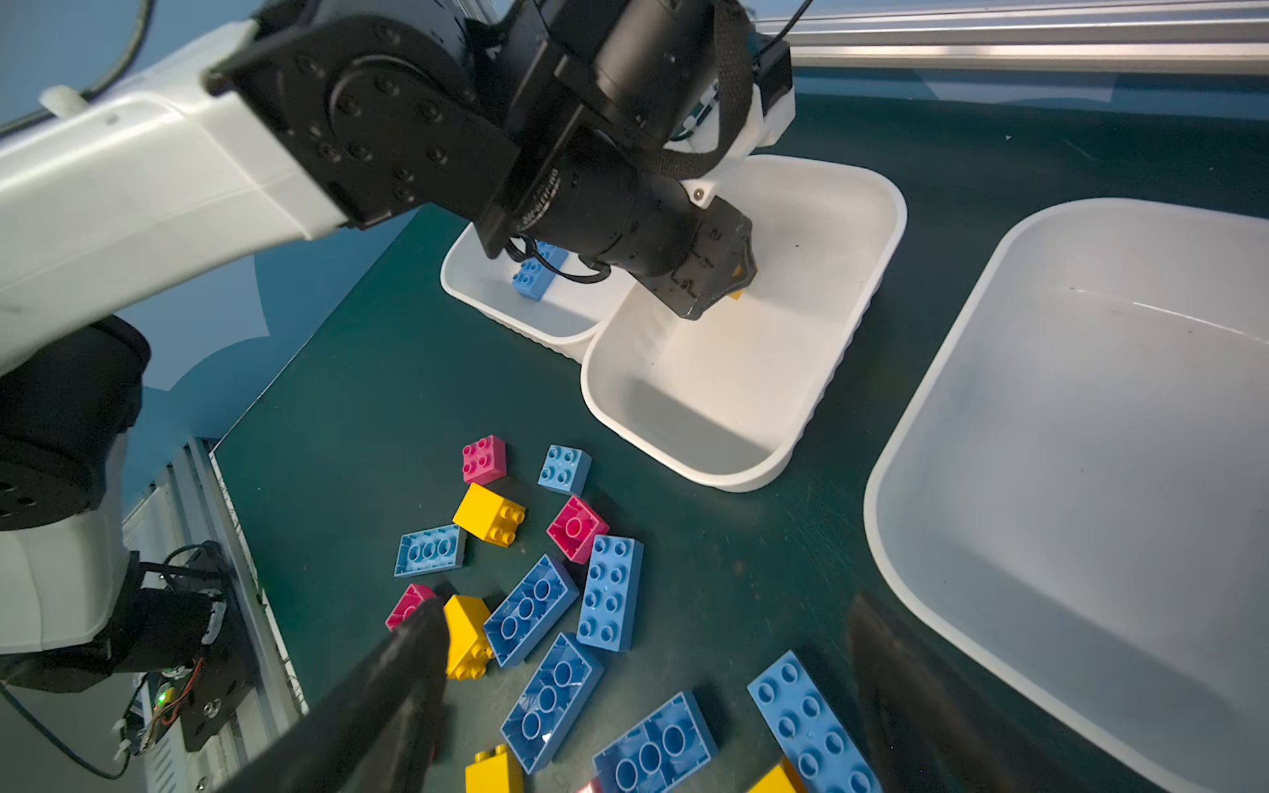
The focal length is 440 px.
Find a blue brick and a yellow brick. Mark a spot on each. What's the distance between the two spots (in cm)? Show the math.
Blue brick: at (535, 728), depth ≈ 27.9 cm
Yellow brick: at (491, 516), depth ≈ 34.8 cm
Gap in the image plane ≈ 11.5 cm
Depth gap = 34.8 - 27.9 = 6.9 cm
Total distance = √(gap in the image plane² + depth gap²) = √(11.5² + 6.9²) = 13.4 cm
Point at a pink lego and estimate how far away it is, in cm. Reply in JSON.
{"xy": [575, 530], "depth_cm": 33.4}
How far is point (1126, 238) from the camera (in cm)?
25.2
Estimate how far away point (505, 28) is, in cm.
16.5
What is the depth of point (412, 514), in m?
0.420
